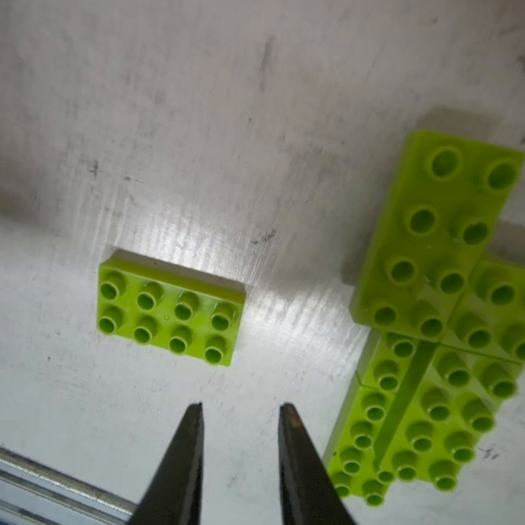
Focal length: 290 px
Estimate the small green square brick located at column 160, row 309's real width, not how big it looks in the image. (in centimeters) Answer in JSON.
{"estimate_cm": 3.4}
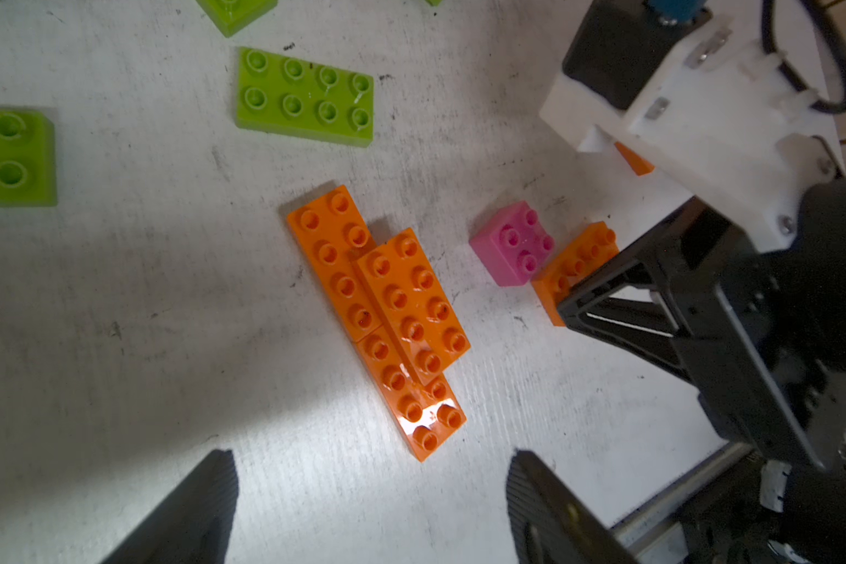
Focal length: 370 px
Estimate the pink brick located at column 512, row 245's real width, not how big it looks in the image. (in centimeters) Answer in JSON.
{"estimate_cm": 3.6}
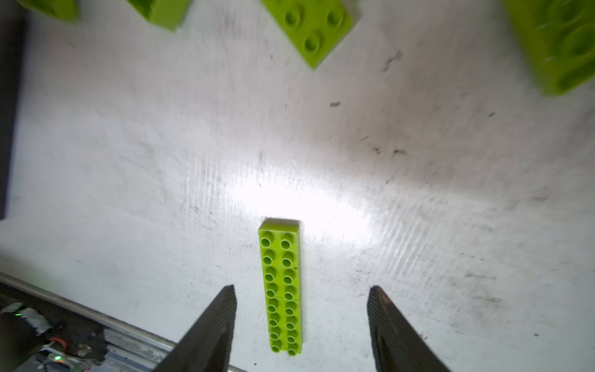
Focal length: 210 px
Estimate the lime-green studded plastic brick located at column 279, row 235's real width, not how big it looks in the image. (in centimeters) Answer in JSON.
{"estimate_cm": 2.9}
